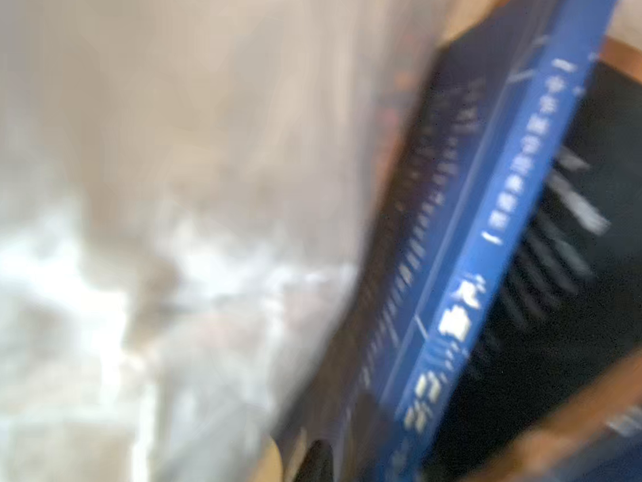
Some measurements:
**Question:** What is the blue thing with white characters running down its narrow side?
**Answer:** It is a book, seen with its spine facing the camera.

**Question:** What's the straight distance from the point at (499, 175) over to point (605, 14) in centimeters? Number only.
**Answer:** 3.4

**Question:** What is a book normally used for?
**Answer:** Reading

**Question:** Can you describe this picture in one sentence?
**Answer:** A blurry close-up shows a blue book with pale characters on its spine, between a shiny, wrinkled whitish surface on the left and a dark surface with faint writing on the right.

**Question:** Give me the depth of the point at (499, 175). Use centimeters. Number only.
**Answer:** 7.5

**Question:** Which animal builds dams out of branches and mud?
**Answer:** The beaver

